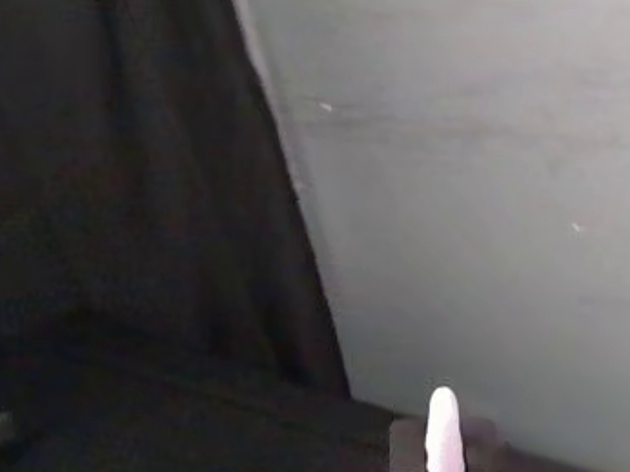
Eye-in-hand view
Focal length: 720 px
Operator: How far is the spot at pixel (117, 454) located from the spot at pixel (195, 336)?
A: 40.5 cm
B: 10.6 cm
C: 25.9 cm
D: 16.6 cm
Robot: A
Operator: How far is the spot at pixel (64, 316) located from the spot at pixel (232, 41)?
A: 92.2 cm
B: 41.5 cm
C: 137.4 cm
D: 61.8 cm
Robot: B
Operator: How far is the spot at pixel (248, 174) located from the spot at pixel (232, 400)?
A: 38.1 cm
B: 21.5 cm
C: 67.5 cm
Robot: A
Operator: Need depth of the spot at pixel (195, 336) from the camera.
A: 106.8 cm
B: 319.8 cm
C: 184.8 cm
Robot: A
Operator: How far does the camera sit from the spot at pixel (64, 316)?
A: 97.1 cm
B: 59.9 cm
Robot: A
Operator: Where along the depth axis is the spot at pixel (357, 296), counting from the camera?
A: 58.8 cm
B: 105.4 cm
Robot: B
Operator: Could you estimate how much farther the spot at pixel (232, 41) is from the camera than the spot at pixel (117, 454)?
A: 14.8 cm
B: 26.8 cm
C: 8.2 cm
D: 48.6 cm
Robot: B
